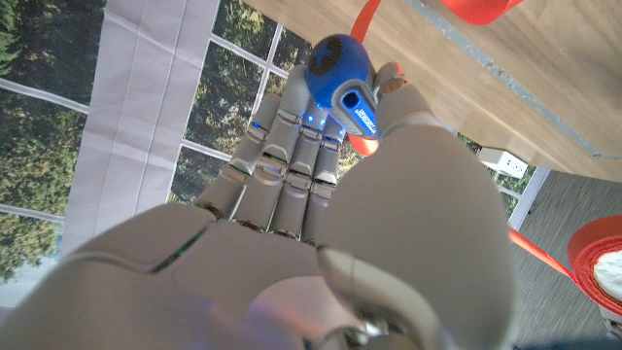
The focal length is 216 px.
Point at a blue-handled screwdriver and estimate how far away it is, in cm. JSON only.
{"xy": [341, 82], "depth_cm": 9.9}
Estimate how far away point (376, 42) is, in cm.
37.1
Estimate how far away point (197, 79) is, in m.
0.428
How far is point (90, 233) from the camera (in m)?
0.431
